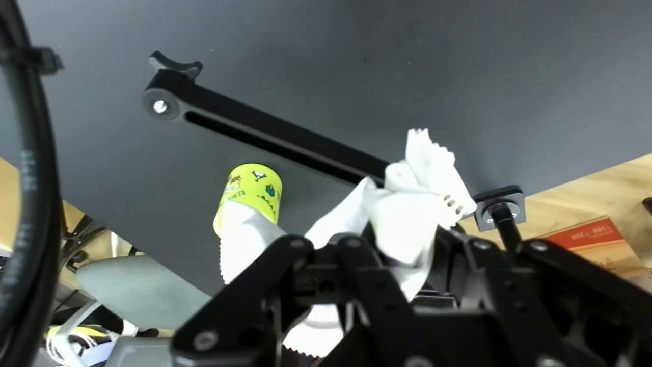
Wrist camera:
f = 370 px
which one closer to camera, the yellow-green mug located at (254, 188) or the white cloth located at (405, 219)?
I'd say the white cloth.

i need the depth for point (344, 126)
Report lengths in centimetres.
Roughly 52.8 cm from the viewpoint.

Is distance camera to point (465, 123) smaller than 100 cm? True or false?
True

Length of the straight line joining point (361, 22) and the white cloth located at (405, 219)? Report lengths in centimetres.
Best guess: 34.8 cm.

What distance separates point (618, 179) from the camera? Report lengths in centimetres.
Roughly 172.2 cm from the viewpoint.

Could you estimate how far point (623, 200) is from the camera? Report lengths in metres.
It's about 1.811 m away.

